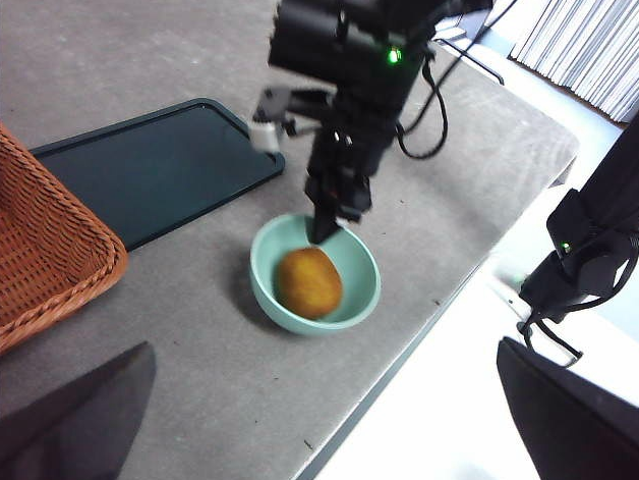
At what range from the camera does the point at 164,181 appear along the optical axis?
1.707 ft

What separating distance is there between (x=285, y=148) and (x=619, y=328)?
1.596ft

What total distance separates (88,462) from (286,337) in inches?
13.52

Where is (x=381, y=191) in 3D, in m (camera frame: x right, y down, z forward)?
(0.084, -0.067, 0.626)

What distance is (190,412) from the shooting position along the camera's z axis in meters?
0.368

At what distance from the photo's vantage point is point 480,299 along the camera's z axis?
0.538m

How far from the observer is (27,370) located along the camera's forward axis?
0.355 m

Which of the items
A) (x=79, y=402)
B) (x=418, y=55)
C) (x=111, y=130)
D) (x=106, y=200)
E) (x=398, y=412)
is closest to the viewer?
(x=79, y=402)

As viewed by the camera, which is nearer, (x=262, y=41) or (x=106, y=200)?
(x=106, y=200)

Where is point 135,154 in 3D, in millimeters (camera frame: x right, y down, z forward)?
(-211, -98, 537)

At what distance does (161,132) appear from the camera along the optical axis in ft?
1.880

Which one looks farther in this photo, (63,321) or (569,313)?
(569,313)

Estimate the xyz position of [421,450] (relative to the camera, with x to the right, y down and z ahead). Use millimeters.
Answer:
(89, 183, 400)

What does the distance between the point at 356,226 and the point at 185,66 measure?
365 millimetres

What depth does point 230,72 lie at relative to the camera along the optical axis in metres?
0.716

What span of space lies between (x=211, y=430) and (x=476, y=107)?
75.5 cm

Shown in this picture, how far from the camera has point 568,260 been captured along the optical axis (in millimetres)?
474

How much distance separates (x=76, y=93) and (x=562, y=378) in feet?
2.098

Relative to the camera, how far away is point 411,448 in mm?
400

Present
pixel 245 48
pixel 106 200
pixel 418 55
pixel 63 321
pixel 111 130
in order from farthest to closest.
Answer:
pixel 245 48 → pixel 111 130 → pixel 106 200 → pixel 63 321 → pixel 418 55

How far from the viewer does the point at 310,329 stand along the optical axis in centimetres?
39.6

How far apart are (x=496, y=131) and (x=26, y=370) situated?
2.554 feet

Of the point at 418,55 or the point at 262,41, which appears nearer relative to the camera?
the point at 418,55
